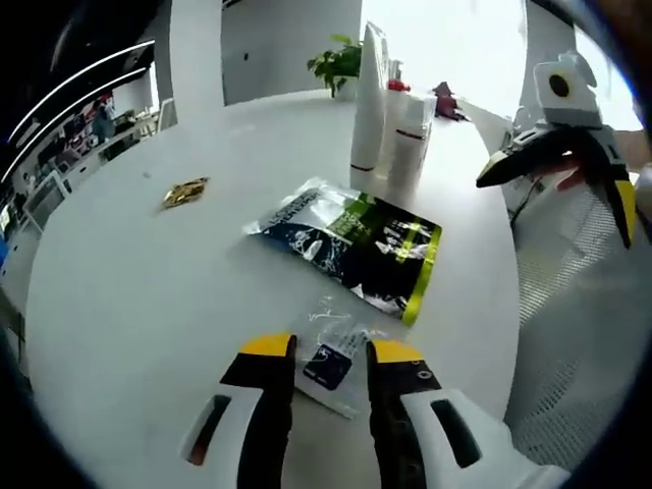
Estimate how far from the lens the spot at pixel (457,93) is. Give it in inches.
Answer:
around 58.9 in
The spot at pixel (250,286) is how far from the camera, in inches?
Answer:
around 5.8 in
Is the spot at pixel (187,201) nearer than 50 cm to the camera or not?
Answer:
yes
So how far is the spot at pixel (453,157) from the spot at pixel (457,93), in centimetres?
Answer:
around 204.0 cm
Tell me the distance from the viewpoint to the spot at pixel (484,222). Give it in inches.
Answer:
around 8.5 in
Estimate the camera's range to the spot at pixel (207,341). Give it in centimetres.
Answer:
around 11.5 cm
